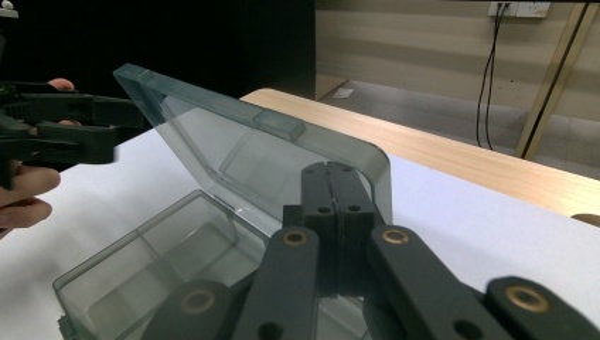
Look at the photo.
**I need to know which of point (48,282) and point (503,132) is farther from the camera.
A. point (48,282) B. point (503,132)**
B.

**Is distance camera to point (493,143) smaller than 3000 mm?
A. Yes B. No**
A.

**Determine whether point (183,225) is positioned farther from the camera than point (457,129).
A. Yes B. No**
B.

